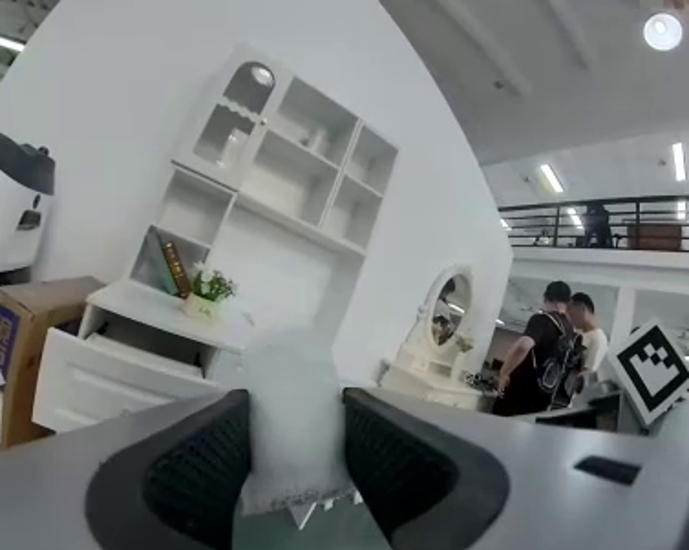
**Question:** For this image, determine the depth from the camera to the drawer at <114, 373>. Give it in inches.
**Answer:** 16 inches

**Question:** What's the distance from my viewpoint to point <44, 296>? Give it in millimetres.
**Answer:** 510 millimetres

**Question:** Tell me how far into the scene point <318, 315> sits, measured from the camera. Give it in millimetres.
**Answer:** 1531 millimetres

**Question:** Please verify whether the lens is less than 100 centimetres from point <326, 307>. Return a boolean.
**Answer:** false

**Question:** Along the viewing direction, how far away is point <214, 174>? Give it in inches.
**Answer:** 38 inches

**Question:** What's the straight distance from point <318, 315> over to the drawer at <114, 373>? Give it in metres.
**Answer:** 1.17 metres

